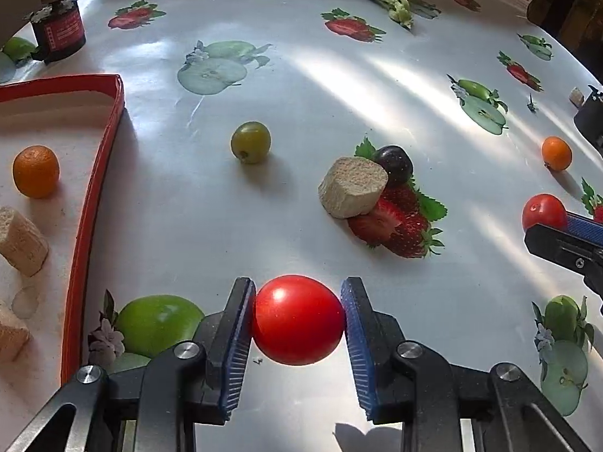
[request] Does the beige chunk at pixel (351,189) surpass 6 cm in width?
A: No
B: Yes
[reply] A
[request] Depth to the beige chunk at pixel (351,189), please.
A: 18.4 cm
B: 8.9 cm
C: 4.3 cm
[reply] A
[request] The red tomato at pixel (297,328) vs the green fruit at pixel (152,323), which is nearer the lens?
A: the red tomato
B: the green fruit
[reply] A
